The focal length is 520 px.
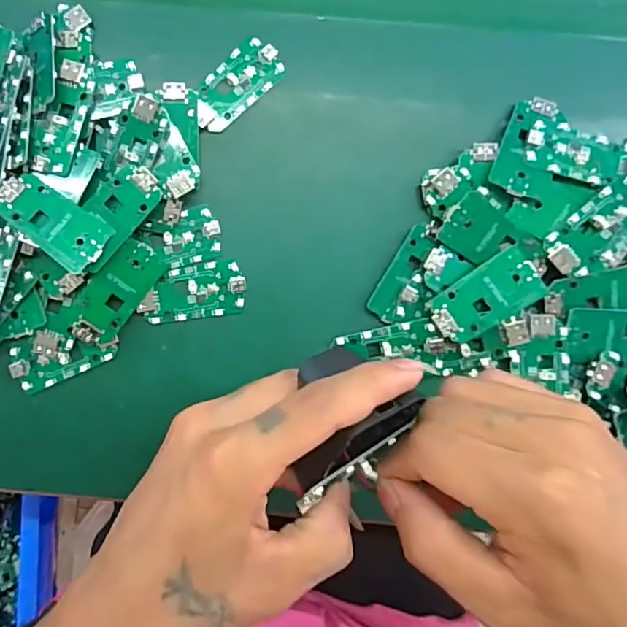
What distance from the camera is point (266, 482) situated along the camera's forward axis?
0.20 m

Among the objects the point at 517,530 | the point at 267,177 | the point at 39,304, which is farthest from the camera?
the point at 267,177

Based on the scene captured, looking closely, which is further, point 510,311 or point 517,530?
point 510,311

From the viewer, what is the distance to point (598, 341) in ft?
1.11

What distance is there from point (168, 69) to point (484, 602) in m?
0.29

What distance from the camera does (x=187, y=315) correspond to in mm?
301

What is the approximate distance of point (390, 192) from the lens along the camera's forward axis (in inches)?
12.70

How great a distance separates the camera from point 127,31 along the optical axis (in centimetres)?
29.0

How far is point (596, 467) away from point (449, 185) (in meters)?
0.17

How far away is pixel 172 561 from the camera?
19.2 centimetres

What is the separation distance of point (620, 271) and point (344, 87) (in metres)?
0.19

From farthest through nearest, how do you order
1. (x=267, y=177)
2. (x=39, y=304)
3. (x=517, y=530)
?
(x=267, y=177) > (x=39, y=304) > (x=517, y=530)

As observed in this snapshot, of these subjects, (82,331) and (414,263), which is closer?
(82,331)

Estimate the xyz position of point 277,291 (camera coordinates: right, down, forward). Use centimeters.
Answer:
(-2.4, -1.4, 31.1)

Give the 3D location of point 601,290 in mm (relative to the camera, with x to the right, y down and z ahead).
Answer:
(157, -17, 333)

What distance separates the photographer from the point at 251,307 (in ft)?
1.01

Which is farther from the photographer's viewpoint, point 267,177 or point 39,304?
point 267,177

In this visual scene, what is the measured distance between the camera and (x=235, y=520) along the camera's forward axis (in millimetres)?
192

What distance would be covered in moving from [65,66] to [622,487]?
0.31 meters

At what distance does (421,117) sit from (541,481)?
0.22 metres

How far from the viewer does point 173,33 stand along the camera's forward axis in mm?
300

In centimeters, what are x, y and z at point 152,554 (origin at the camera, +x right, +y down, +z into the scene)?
(-6.0, 8.6, 19.4)

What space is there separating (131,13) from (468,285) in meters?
0.26
